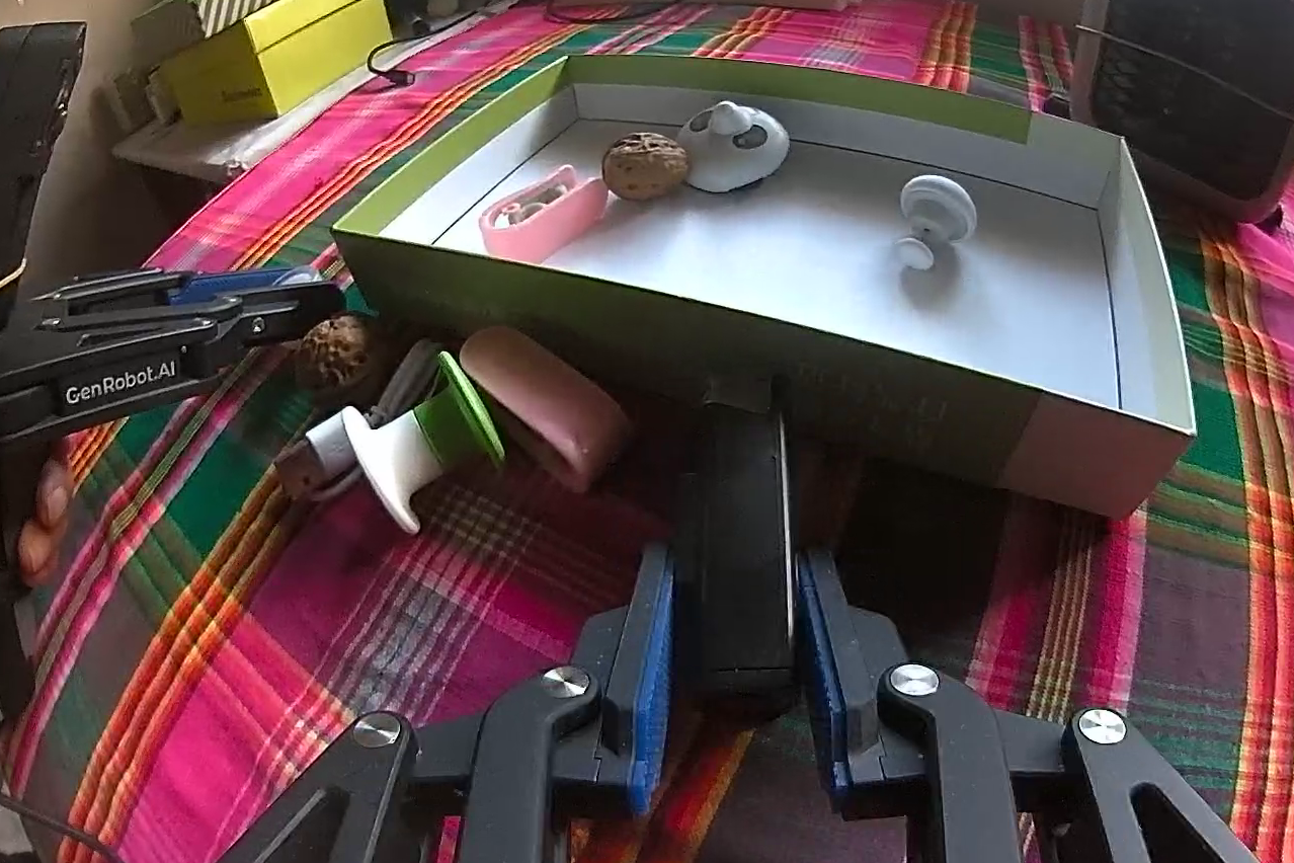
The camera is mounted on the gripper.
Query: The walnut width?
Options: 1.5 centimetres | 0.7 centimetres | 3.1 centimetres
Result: 3.1 centimetres
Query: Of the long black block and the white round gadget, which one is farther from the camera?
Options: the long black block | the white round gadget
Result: the white round gadget
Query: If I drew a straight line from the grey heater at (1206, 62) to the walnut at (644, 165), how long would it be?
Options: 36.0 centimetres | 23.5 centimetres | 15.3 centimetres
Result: 23.5 centimetres
